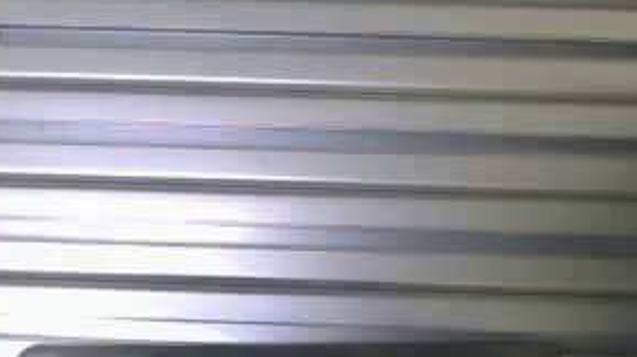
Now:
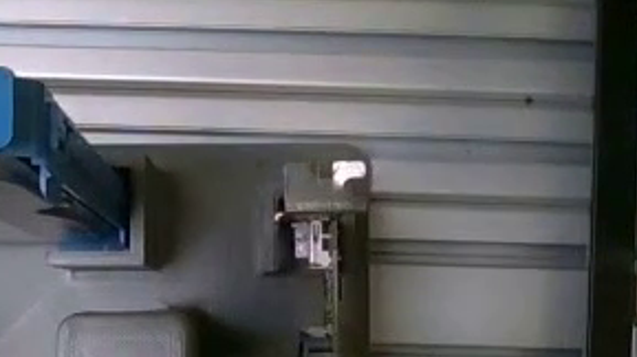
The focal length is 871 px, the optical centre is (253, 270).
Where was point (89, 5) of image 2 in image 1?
[290, 208]
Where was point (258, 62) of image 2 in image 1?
[453, 264]
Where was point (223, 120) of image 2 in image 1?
[420, 319]
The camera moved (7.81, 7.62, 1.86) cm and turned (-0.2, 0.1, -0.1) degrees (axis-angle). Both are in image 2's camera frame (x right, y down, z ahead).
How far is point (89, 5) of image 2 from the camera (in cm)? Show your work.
In image 1: (290, 208)
Lens distortion: small
Without the rotation = (290, 208) rotated by (0.2, -0.1, 0.1) degrees = (289, 205)
Parallax in x = 289 - 89 = 200 px
Pixels from centre = 289 - 253 = 36 px
Depth = (focal length * move right - pixels from centre * move ahead) / parallax = (871 * 7.81 - 36 * 1.86) / 200 = (6802.51 - 66.96) / 200 = 6735.55 / 200 = 33.7 cm
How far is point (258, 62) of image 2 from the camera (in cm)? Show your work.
In image 1: (453, 264)
Lens distortion: small
Without the rotation = (453, 264) rotated by (0.2, -0.1, 0.1) degrees = (451, 261)
Parallax in y = 261 - 62 = 199 px
Pixels from centre = 261 - 270 = -9 px
Depth = (focal length * move down - pixels from centre * move ahead) / parallax = (871 * 7.62 - (-9) * 1.86) / 199 = (6637.02 - (-16.74)) / 199 = 6653.76 / 199 = 33.4 cm
